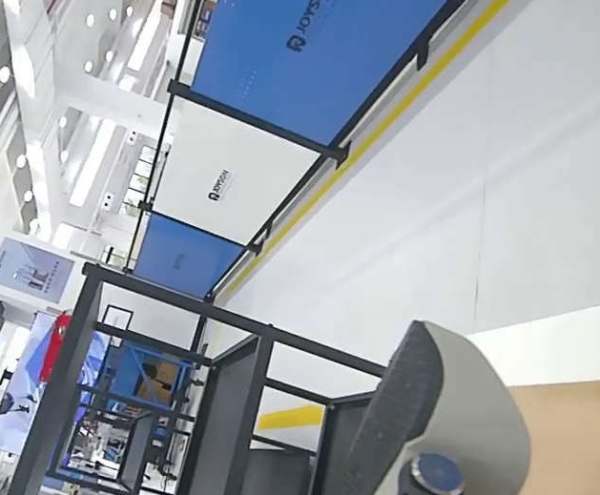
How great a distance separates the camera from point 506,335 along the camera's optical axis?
551 millimetres

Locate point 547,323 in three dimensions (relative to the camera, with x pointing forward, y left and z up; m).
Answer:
(0.508, -0.240, -0.076)

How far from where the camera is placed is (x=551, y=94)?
5.268ft

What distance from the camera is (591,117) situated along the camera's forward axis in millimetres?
1420

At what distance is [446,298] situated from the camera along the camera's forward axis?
5.446ft

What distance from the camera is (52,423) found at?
2.053 feet

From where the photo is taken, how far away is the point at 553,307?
4.220 feet

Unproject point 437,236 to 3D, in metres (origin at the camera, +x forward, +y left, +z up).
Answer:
(1.864, -0.494, 0.039)

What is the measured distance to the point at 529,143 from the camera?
1.610 m

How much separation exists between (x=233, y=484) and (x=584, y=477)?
606 mm

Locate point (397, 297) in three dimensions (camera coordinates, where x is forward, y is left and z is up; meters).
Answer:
(1.926, -0.371, -0.196)

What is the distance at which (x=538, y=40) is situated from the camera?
176.8cm

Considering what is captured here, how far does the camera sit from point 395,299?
6.340ft
